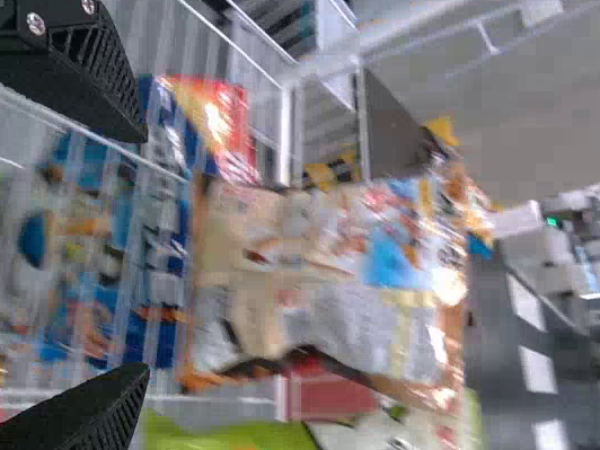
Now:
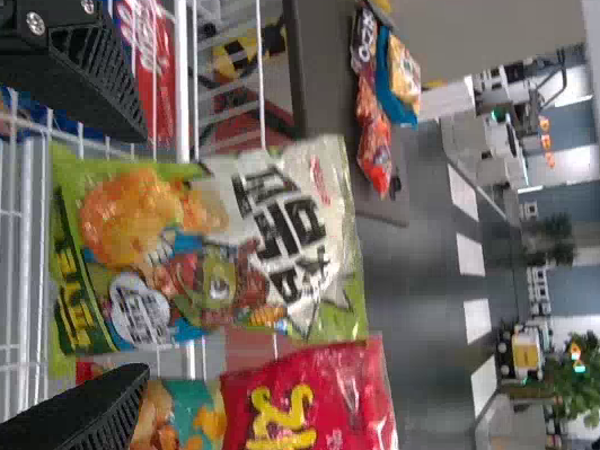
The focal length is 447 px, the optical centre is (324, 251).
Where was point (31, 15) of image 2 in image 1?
on the gripper
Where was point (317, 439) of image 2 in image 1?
out of view
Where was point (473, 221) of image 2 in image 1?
[538, 332]
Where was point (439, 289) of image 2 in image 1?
[505, 409]
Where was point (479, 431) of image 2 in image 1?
out of view
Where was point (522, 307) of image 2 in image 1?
[599, 428]
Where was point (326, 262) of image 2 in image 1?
out of view
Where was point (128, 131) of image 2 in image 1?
on the gripper
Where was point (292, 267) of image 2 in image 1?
out of view
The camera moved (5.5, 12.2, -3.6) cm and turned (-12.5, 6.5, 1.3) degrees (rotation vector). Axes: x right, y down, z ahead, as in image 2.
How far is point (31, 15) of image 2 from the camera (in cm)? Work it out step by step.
Same point in image 1: it moves with the camera, so can't triangulate
Estimated depth: about 9.6 cm
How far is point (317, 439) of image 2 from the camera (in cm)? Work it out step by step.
Same point in image 1: out of view, so can't triangulate
Estimated depth: about 29.1 cm
